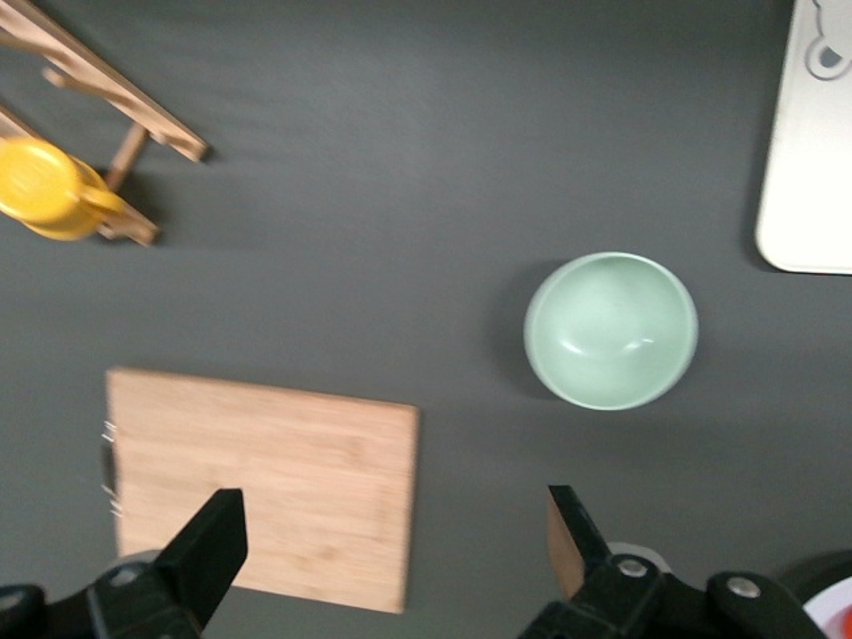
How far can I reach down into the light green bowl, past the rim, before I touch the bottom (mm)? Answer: 47 mm
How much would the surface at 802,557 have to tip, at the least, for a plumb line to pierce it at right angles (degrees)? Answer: 0 degrees
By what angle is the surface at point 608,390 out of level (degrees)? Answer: 59 degrees
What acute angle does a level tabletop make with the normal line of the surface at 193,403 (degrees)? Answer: 89 degrees
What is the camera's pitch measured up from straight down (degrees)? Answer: 14 degrees
